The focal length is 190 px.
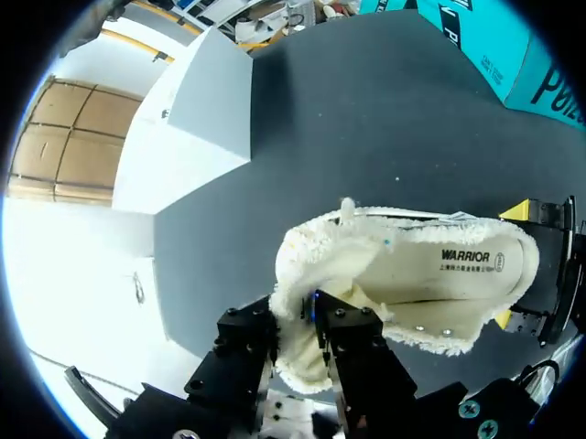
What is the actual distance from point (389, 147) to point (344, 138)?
54mm

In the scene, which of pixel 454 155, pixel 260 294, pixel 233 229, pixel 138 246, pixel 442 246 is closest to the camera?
pixel 442 246

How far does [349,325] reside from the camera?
0.226ft

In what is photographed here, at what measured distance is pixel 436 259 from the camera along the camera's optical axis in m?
0.128

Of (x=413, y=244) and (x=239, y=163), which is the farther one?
(x=239, y=163)

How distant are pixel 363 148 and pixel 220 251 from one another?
0.249 m

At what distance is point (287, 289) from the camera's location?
3.58 inches

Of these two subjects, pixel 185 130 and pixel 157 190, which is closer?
pixel 185 130

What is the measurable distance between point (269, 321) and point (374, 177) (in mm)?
171

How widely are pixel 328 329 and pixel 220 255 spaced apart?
25.1 centimetres

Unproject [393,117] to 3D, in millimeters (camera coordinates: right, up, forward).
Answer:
(109, 125, 180)

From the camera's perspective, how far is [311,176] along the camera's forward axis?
221mm

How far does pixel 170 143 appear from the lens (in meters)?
0.173

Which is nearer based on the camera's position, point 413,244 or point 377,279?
point 413,244

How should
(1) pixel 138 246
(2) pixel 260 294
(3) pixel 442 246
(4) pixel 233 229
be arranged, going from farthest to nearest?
(1) pixel 138 246, (4) pixel 233 229, (2) pixel 260 294, (3) pixel 442 246

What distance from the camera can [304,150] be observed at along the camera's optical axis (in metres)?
0.229

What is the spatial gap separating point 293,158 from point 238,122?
0.354 ft

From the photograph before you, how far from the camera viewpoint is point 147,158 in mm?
185

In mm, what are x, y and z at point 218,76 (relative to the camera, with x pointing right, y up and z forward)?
(-122, 225, 209)

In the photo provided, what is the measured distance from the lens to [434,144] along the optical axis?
6.21 inches

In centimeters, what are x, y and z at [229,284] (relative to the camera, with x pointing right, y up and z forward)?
(-10.5, -9.1, 27.1)

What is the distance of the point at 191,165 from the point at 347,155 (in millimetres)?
212

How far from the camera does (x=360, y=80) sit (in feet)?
0.653
